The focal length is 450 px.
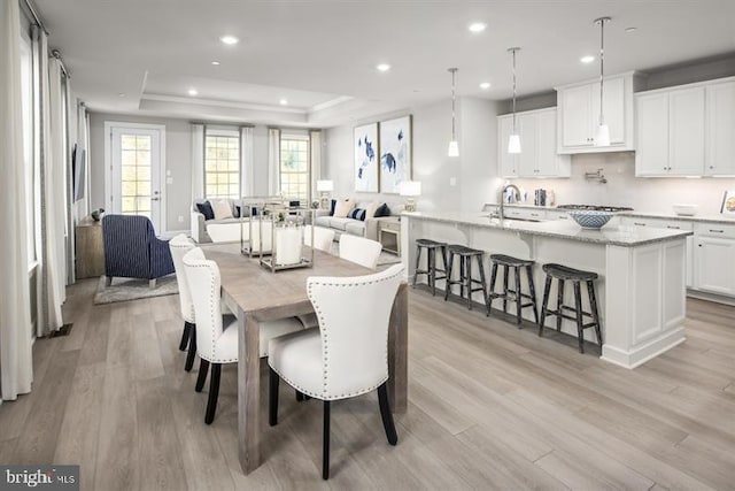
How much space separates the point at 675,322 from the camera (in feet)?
11.7

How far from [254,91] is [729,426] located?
26.0 feet

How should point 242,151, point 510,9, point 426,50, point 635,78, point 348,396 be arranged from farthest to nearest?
point 242,151
point 635,78
point 426,50
point 510,9
point 348,396

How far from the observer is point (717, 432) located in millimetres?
2320

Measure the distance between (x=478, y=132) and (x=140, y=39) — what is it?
4782 mm

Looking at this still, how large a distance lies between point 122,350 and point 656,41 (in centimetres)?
546

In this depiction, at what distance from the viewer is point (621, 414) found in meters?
2.51

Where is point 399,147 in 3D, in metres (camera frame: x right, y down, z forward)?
(0.58, -1.81, 8.32)

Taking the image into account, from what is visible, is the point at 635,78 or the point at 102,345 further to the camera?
the point at 635,78

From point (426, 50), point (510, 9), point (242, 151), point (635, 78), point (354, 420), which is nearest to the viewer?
point (354, 420)

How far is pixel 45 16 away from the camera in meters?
3.64

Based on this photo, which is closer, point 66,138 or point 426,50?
point 426,50

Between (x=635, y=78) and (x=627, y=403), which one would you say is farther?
(x=635, y=78)

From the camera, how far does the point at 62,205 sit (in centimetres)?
484

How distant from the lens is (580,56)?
4742 millimetres

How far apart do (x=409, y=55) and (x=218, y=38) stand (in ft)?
6.20

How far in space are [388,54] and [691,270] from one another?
4009 mm

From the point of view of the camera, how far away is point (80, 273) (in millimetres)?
5984

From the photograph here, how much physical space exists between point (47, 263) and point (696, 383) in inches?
194

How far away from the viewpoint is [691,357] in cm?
333

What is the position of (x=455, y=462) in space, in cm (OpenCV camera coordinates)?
(41, 100, 208)

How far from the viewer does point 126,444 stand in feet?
7.27

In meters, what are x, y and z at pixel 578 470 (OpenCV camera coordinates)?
(0.94, 1.01, 2.02)
